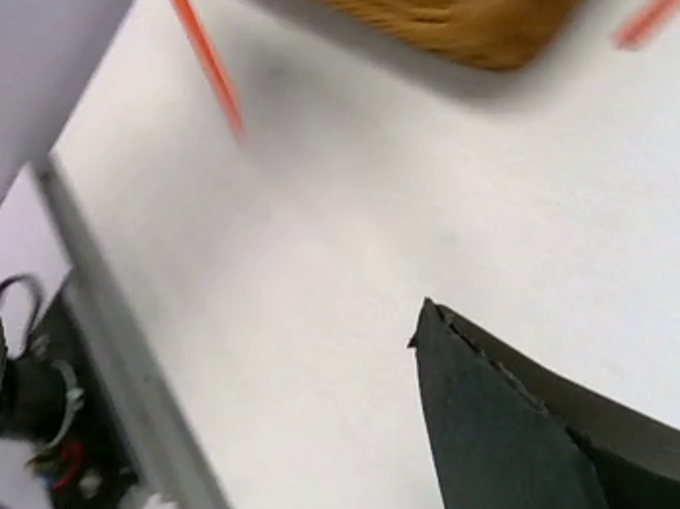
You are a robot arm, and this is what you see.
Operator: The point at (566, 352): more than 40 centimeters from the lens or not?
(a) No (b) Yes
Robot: (a) No
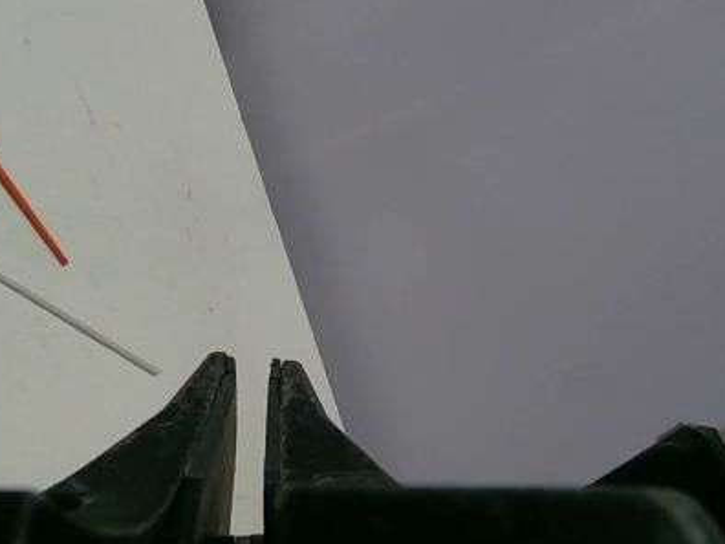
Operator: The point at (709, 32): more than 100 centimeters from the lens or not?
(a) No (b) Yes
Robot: (a) No
